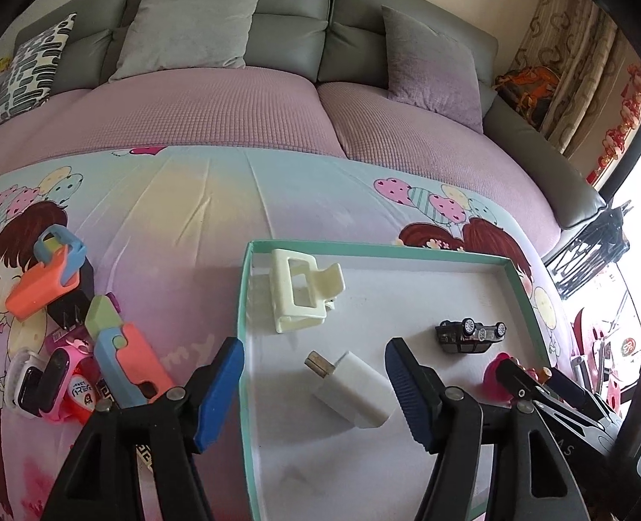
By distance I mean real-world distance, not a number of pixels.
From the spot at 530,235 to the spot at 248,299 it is 73cm.
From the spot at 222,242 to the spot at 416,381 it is 19cm.
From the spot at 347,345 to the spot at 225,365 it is 11cm.
